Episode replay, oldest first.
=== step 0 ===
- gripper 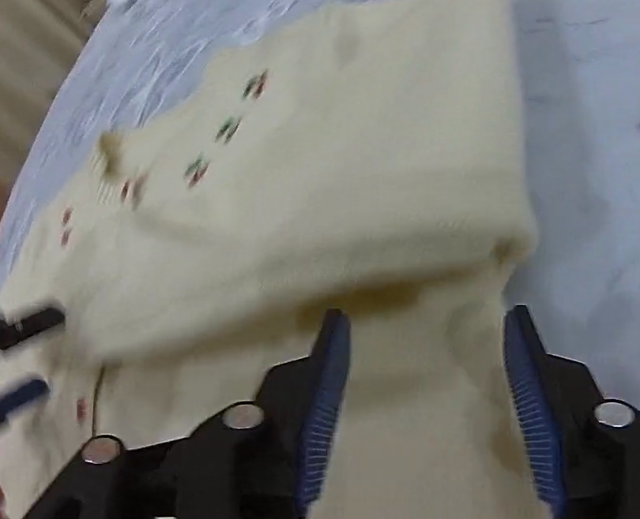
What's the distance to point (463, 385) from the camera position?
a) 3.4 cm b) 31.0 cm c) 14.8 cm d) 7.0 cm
c) 14.8 cm

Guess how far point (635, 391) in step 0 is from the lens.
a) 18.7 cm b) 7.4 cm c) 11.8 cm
c) 11.8 cm

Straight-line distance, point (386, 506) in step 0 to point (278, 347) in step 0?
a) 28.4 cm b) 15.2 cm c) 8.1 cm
c) 8.1 cm

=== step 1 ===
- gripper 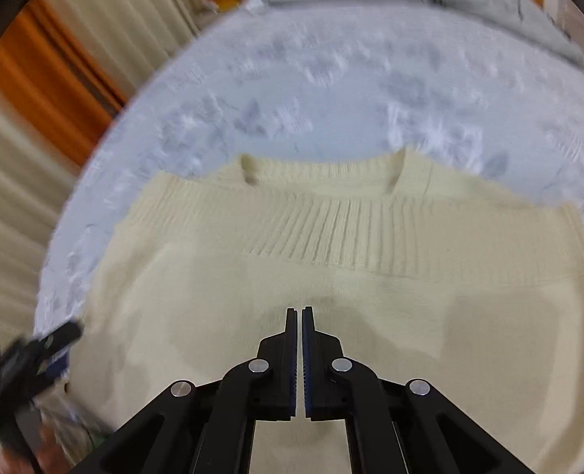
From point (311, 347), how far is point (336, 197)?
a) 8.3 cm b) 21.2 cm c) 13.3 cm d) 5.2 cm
c) 13.3 cm

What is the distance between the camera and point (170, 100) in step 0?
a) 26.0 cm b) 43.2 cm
b) 43.2 cm

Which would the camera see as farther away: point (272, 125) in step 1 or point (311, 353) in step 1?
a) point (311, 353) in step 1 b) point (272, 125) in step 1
b) point (272, 125) in step 1

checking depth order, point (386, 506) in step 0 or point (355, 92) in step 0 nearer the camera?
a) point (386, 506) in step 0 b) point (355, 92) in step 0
a) point (386, 506) in step 0

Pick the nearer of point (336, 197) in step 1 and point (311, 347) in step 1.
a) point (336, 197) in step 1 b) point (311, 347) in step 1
b) point (311, 347) in step 1

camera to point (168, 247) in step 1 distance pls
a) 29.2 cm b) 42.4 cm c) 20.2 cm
c) 20.2 cm

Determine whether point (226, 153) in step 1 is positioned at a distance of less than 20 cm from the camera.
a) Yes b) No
b) No

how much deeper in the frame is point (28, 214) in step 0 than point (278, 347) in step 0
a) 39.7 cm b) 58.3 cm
a) 39.7 cm

